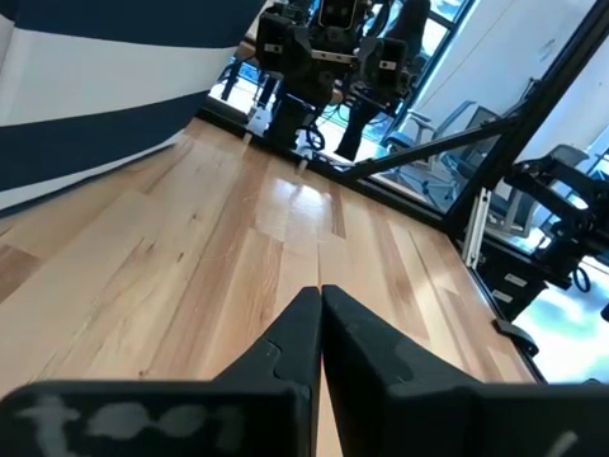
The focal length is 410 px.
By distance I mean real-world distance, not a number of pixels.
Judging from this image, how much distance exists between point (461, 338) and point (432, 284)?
10.7 centimetres

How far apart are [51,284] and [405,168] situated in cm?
71.3

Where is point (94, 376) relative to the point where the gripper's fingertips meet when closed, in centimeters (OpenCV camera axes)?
(-13.3, 7.0, 13.2)

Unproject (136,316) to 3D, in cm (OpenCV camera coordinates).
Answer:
(-12.4, 6.5, 29.5)

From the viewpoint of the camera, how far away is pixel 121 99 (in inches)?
13.99

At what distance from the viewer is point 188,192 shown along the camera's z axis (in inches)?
19.10

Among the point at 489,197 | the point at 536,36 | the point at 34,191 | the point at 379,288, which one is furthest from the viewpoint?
the point at 536,36

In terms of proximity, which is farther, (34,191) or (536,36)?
(536,36)

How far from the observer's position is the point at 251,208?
20.80 inches

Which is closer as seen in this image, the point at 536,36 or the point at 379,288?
the point at 379,288

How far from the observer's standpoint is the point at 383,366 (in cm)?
6.4

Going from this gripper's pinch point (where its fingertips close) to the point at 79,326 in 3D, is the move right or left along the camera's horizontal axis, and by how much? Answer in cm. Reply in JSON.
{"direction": "left", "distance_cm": 15.5}

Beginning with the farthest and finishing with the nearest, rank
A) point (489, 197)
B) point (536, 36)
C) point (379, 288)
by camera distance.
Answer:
point (536, 36)
point (489, 197)
point (379, 288)

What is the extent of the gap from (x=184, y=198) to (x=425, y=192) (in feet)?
1.854

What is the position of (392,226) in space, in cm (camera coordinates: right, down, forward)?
(15.2, -0.3, 72.1)

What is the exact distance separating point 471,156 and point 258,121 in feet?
1.373

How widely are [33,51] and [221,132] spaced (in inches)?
18.85

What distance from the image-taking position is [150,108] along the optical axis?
1.353 feet

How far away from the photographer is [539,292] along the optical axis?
87.3 cm

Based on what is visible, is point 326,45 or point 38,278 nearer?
point 38,278

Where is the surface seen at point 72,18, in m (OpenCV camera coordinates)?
(-0.146, -0.132, 0.251)

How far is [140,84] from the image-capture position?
367 millimetres

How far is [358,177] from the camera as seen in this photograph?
2.586 ft

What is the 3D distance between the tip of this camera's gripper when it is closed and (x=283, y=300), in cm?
29.5

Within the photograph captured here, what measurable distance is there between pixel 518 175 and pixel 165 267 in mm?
947

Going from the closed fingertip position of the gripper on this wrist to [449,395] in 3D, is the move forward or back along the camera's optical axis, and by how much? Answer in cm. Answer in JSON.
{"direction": "back", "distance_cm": 6.7}

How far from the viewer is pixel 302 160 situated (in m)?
0.746
